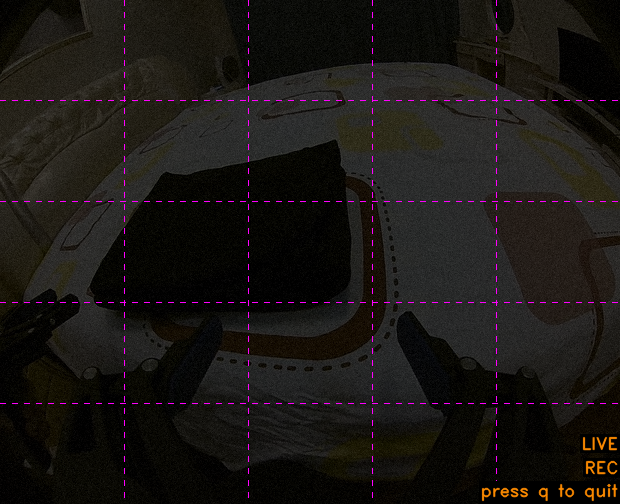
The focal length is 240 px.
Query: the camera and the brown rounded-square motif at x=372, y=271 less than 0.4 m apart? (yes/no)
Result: Yes.
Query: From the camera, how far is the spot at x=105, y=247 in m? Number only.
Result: 0.344
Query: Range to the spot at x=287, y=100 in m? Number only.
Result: 0.636
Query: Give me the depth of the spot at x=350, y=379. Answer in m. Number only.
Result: 0.133
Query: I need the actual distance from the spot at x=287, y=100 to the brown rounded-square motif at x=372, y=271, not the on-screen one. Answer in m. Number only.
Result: 0.673
